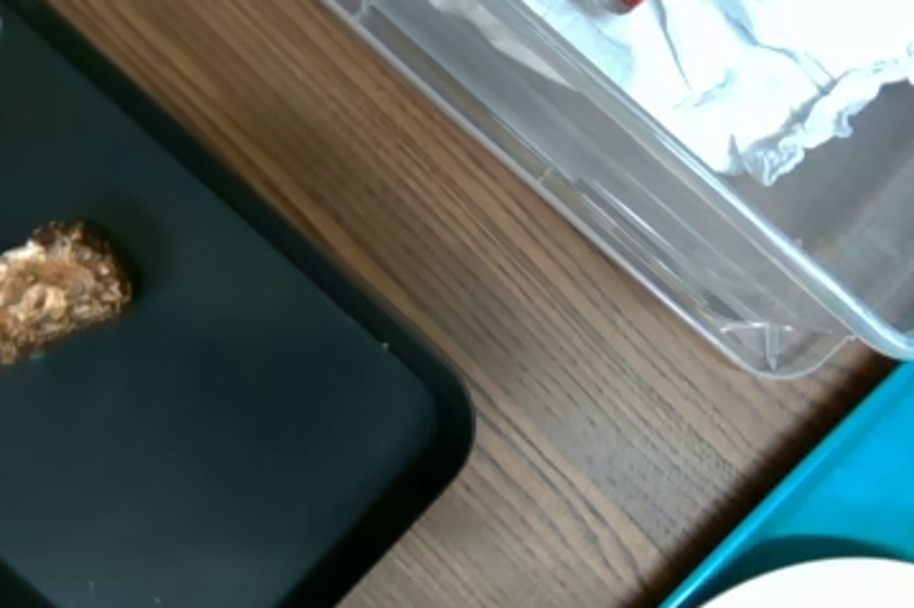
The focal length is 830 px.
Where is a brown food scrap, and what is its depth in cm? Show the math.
Pixel: (16, 301)
Edge pixels: (9, 253), (50, 343)
Apparent size = √((50 - 9)² + (343 - 253)²) = 99 px
Physical size ≈ 3.2 cm
Depth = focal length · physical size / apparent size = 830 · 3.2 / 99 = 26.8 cm
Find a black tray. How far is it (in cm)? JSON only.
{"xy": [123, 502], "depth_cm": 29.6}
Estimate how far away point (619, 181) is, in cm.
26.0
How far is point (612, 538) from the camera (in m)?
0.304
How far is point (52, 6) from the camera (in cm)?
28.9
